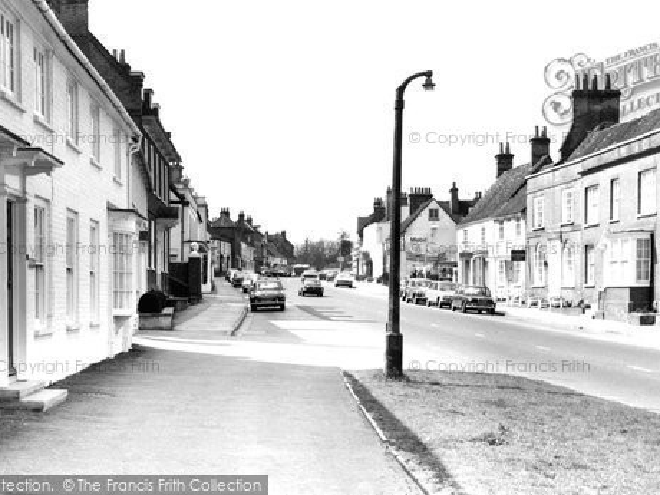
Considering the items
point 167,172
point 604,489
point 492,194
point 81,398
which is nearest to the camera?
point 604,489

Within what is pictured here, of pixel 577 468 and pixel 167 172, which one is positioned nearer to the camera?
pixel 577 468

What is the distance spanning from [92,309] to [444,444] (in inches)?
410

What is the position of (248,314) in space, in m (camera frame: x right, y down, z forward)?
(-3.75, 3.12, 39.48)

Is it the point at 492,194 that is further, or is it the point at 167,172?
the point at 492,194

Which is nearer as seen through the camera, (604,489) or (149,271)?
(604,489)

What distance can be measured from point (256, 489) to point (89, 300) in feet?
34.8

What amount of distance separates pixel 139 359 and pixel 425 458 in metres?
11.1

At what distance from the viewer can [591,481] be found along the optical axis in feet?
24.7

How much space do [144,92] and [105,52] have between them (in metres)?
5.81

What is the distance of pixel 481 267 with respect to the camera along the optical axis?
6336 centimetres

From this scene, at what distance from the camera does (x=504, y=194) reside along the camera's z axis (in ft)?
203

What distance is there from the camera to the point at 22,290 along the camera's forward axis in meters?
11.9

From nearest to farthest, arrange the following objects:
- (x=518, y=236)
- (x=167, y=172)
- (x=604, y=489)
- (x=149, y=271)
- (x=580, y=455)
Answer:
(x=604, y=489) < (x=580, y=455) < (x=149, y=271) < (x=167, y=172) < (x=518, y=236)

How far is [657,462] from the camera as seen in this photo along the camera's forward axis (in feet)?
27.8

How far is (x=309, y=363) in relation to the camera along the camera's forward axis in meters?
18.6

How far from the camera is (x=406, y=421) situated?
34.8ft

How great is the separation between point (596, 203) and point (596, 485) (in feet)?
121

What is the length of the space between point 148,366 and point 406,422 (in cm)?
774

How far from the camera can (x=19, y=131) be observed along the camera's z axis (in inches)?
476

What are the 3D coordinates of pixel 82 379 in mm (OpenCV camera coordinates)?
(-4180, 2230, 14336)

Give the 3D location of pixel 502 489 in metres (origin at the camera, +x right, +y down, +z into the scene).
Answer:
(1.41, 1.98, 7.03)

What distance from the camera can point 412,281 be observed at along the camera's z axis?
5838 cm
